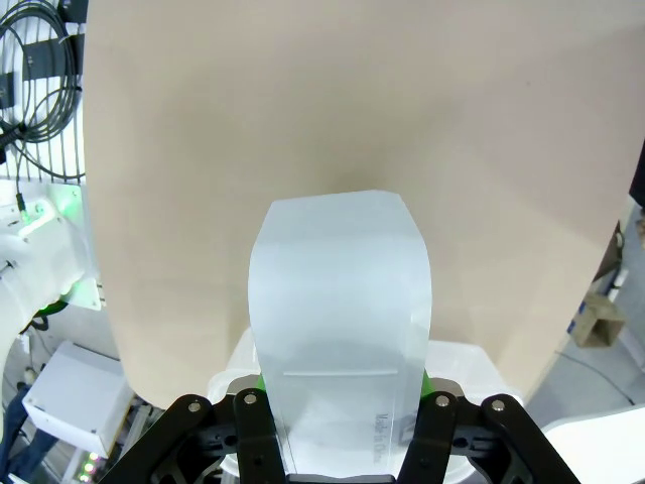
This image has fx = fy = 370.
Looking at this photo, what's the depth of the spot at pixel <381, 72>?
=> The depth is 280 mm.
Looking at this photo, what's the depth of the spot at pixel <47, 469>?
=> The depth is 1875 mm.
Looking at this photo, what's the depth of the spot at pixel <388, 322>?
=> The depth is 86 mm.
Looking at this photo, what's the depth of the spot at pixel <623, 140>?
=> The depth is 290 mm.
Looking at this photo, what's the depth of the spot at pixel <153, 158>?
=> The depth is 318 mm.
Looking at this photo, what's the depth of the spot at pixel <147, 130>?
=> The depth is 305 mm.
